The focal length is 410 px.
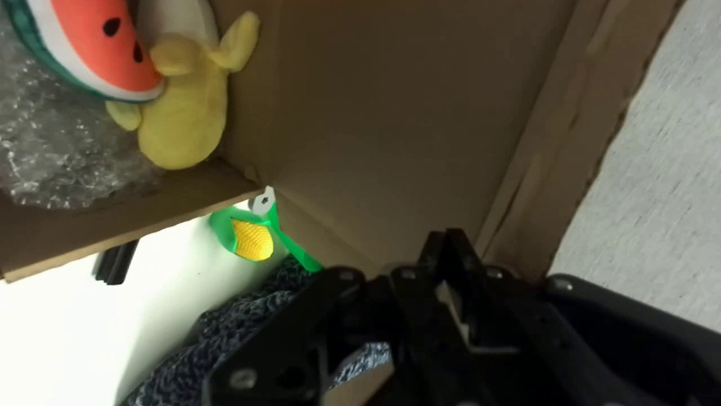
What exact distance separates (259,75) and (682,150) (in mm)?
696

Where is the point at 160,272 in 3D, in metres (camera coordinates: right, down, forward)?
(-0.199, 0.067, 0.408)

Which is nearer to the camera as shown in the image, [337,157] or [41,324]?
[337,157]

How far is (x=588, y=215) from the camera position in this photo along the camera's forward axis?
2.492ft

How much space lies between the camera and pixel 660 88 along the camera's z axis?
0.659 m

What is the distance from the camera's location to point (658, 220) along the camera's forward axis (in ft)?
2.290

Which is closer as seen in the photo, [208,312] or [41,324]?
[41,324]

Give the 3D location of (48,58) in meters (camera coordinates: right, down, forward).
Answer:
(-0.149, -0.069, 0.196)

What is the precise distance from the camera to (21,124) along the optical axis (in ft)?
0.692

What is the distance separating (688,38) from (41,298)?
0.866 metres

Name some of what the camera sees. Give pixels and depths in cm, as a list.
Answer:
- plush watermelon slice (101,50): 20.0 cm
- yellow plush toy (186,121): 25.1 cm

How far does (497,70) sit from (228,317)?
41.4 centimetres

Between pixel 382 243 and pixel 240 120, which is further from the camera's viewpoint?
pixel 240 120

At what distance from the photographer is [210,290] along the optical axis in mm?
474

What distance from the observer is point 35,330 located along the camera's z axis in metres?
0.345

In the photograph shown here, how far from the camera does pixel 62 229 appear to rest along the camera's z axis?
0.724 feet

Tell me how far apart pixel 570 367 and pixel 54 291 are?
39.3cm

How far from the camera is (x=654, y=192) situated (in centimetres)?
69.2
